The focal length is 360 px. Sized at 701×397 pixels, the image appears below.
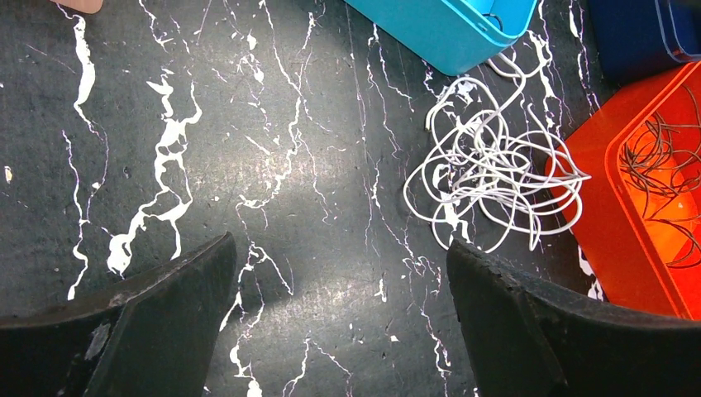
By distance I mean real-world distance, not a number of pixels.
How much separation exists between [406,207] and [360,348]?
0.102m

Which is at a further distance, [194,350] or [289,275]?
[289,275]

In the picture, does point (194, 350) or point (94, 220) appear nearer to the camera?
point (194, 350)

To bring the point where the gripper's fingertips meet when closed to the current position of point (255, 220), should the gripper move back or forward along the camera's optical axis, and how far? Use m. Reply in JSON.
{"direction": "forward", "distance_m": 0.069}

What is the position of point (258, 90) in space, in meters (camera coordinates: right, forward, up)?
(-0.054, 0.225, 0.070)

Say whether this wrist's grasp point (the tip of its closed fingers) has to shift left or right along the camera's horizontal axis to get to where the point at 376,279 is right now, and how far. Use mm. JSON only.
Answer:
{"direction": "right", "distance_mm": 25}

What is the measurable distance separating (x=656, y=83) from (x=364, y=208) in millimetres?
302

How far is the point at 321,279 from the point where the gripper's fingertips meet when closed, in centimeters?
8.9

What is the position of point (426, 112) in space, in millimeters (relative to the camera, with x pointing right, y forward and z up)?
(62, 272, 68)

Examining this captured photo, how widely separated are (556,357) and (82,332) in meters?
0.091

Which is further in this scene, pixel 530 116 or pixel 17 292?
pixel 530 116

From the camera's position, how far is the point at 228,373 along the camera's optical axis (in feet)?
0.676

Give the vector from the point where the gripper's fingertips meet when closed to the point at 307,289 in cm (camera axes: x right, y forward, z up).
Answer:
(-2.1, 7.8, -3.8)

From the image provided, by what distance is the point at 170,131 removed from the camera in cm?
20.4

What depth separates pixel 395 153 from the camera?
25.9cm

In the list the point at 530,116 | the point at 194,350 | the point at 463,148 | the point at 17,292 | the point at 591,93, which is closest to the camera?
the point at 194,350

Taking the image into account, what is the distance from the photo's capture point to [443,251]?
26.9cm

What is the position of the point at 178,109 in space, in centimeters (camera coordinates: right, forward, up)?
(-9.6, 20.6, 5.3)

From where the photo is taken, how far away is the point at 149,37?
20.3 centimetres

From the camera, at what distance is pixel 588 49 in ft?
1.155

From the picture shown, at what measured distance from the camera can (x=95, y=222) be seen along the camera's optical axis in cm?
18.7

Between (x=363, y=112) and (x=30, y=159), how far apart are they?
19.1cm

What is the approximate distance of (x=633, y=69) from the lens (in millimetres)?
339

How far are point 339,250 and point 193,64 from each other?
14.5cm

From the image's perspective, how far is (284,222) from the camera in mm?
225

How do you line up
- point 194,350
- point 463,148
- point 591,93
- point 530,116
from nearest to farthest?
1. point 194,350
2. point 463,148
3. point 530,116
4. point 591,93

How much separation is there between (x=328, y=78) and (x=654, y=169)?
13.87 inches
